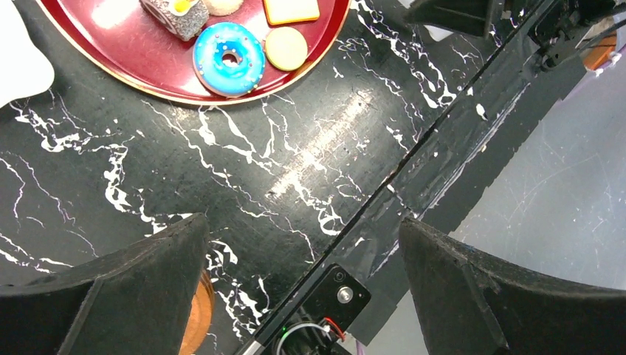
To bring the blue donut within the gripper's grasp, should the gripper travel toward the camera image's right side?
no
If this image were spun half a turn, would the gripper appear left of the blue donut?
yes
